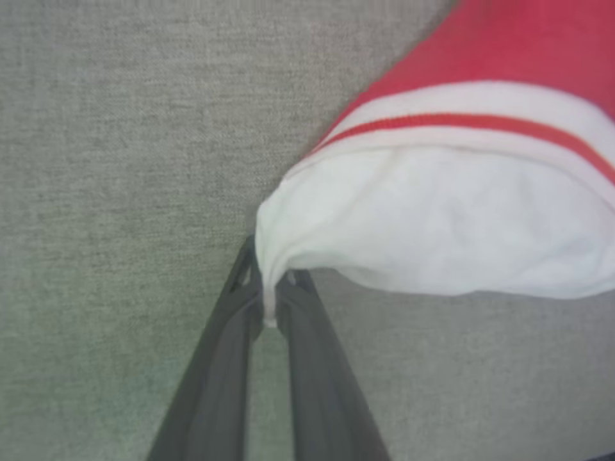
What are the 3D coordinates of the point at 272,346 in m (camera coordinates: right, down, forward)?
(-0.013, 0.041, 0.111)

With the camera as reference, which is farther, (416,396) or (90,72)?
(416,396)

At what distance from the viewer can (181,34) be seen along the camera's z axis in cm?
10.1

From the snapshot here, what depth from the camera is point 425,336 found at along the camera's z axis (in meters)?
0.124

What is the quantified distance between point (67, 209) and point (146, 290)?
37 mm

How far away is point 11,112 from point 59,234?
0.043 metres

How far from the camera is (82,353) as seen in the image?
0.321 feet

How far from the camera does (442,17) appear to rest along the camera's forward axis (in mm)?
118

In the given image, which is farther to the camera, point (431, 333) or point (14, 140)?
point (431, 333)

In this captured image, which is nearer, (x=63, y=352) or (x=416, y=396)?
(x=63, y=352)

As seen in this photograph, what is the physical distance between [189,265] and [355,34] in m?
0.101

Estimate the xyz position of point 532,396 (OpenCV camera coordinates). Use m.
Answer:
(0.096, 0.071, 0.138)

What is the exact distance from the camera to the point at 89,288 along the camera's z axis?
0.098 meters

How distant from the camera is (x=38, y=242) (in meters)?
0.094

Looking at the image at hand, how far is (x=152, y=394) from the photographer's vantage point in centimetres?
10.3

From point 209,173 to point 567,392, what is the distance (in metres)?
0.177

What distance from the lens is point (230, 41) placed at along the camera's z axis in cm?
10.4

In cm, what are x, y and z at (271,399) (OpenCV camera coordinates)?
(-1.3, 6.1, 11.3)

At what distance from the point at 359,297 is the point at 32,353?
4.41 inches

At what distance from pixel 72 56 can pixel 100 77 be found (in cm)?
1.2

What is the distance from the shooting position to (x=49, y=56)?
9.3 centimetres
